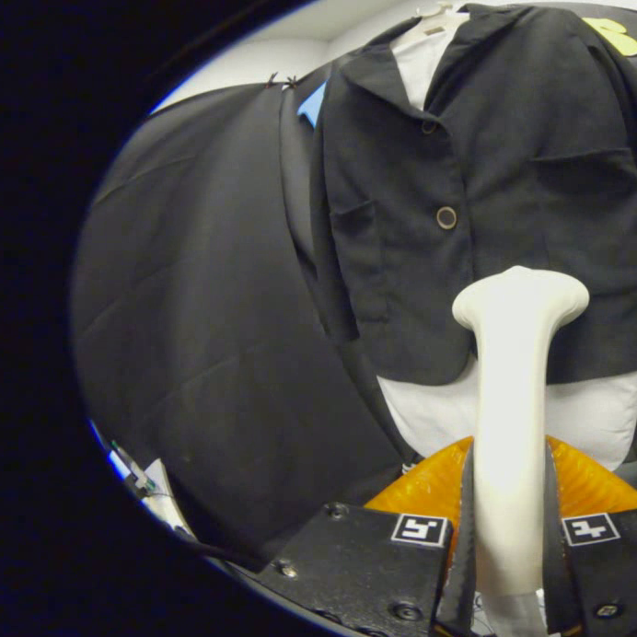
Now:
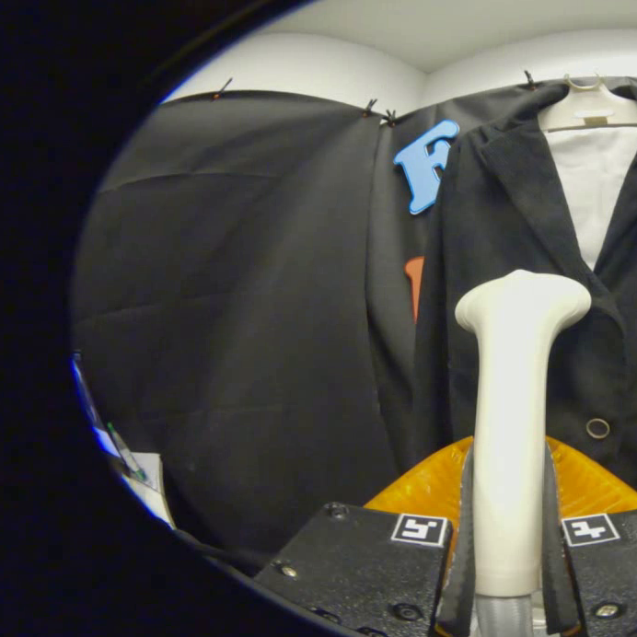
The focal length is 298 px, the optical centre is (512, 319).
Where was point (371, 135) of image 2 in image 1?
[275, 100]
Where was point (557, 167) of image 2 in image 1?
[398, 64]
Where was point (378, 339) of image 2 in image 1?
[307, 266]
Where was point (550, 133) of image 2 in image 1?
[397, 47]
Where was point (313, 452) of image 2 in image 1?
[273, 391]
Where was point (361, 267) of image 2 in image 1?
[280, 207]
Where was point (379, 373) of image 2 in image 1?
[315, 298]
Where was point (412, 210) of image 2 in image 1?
hidden
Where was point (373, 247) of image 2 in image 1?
[288, 187]
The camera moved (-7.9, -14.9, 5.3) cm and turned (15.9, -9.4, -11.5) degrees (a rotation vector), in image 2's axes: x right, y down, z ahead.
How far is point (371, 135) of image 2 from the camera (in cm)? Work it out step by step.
Same point in image 1: (275, 100)
Lens distortion: too large to triangulate
Depth ≈ 75.9 cm
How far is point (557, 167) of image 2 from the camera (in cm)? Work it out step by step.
Same point in image 1: (398, 64)
Lens distortion: too large to triangulate
Depth ≈ 26.9 cm
